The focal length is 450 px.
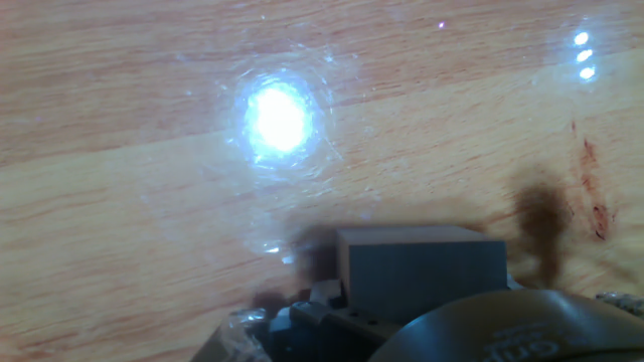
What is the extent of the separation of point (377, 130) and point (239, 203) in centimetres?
7.6

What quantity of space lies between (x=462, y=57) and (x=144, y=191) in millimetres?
168

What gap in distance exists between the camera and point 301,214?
0.222 metres

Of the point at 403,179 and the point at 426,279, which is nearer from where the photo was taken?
the point at 426,279

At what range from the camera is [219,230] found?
0.219 m

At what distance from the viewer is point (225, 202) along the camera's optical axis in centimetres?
22.0

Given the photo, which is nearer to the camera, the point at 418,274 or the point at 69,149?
the point at 418,274

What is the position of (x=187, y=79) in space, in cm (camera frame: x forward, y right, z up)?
(21.8, -6.7, 5.0)

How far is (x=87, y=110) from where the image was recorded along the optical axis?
21.4cm

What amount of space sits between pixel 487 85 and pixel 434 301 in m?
0.122

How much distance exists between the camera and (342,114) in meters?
0.223

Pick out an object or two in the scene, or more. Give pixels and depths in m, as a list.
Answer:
- small block (420, 266): 0.159 m
- board (151, 181): 0.217 m

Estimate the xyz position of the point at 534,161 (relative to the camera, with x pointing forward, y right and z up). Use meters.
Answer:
(0.231, 0.104, 0.011)

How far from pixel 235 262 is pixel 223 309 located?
0.90 inches

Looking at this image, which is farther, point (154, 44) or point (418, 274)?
point (154, 44)

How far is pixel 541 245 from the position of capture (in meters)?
0.232

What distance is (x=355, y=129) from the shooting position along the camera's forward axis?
224 mm

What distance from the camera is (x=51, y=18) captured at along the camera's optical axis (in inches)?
8.36
